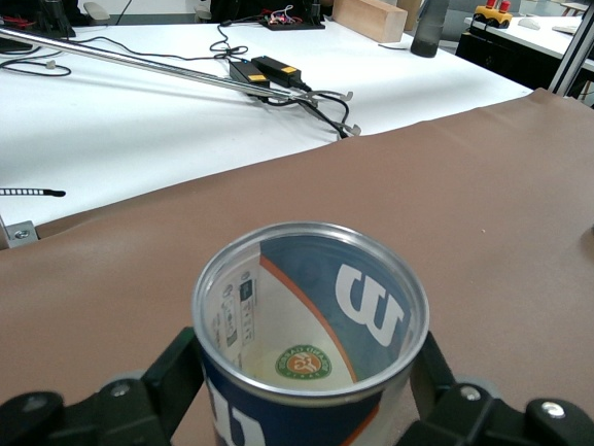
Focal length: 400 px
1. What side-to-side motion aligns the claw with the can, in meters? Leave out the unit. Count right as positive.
0.027
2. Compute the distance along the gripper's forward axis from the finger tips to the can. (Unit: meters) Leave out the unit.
0.013
